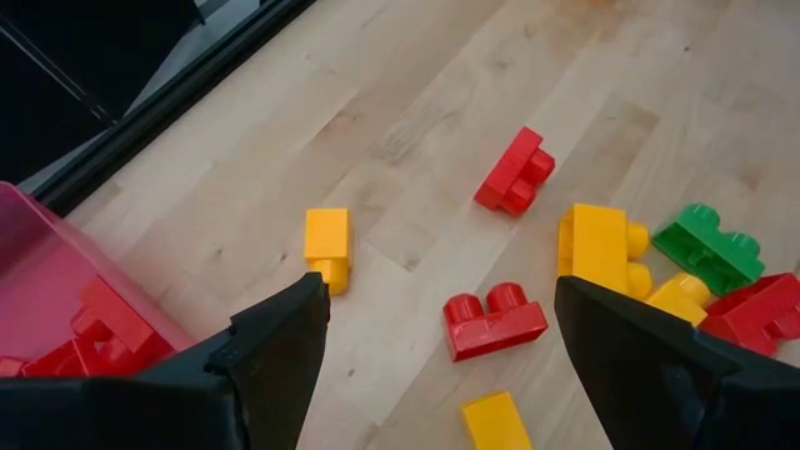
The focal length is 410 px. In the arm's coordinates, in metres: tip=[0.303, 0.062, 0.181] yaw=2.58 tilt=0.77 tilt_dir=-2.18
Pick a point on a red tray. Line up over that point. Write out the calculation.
Red tray: at (38, 269)
Spot straight below the gripper: (407, 369)
Error right in the image ≈ -0.287 m
Error up in the image ≈ 0.073 m
Image right, in the arm's axes = (cos(yaw), sin(yaw)) = (cos(2.58), sin(2.58)) = (-0.846, 0.533)
Image up, in the arm's axes = (-sin(yaw), cos(yaw)) = (-0.533, -0.846)
Move = error right × image right + error up × image up = -0.287 × (-0.846, 0.533) + 0.073 × (-0.533, -0.846) = (0.204, -0.215) m
Target = tip + move = (0.303, 0.062) + (0.204, -0.215) = (0.507, -0.153) m
Length of the move = √(0.204² + (-0.215)²) = 0.296 m
Lined up already (within 0.02 m)? 0.296 ≥ 0.02, so no
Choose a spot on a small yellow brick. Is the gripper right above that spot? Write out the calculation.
Small yellow brick: at (328, 244)
Spot straight below the gripper: (407, 369)
Error right in the image ≈ -0.057 m
Error up in the image ≈ 0.081 m
Image right, in the arm's axes = (cos(yaw), sin(yaw)) = (cos(2.58), sin(2.58)) = (-0.846, 0.533)
Image up, in the arm's axes = (-sin(yaw), cos(yaw)) = (-0.533, -0.846)
Move = error right × image right + error up × image up = -0.057 × (-0.846, 0.533) + 0.081 × (-0.533, -0.846) = (0.005, -0.099) m
Target = tip + move = (0.303, 0.062) + (0.005, -0.099) = (0.308, -0.037) m
Length of the move = √(0.005² + (-0.099)²) = 0.099 m
Lined up (within 0.02 m)? 0.099 ≥ 0.02, so no
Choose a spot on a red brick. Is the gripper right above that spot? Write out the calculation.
Red brick: at (495, 319)
Spot straight below the gripper: (407, 369)
Error right in the image ≈ 0.057 m
Error up in the image ≈ 0.028 m
Image right, in the arm's axes = (cos(yaw), sin(yaw)) = (cos(2.58), sin(2.58)) = (-0.846, 0.533)
Image up, in the arm's axes = (-sin(yaw), cos(yaw)) = (-0.533, -0.846)
Move = error right × image right + error up × image up = 0.057 × (-0.846, 0.533) + 0.028 × (-0.533, -0.846) = (-0.063, 0.007) m
Target = tip + move = (0.303, 0.062) + (-0.063, 0.007) = (0.240, 0.069) m
Length of the move = √((-0.063)² + 0.007²) = 0.063 m
Lined up (within 0.02 m)? 0.063 ≥ 0.02, so no
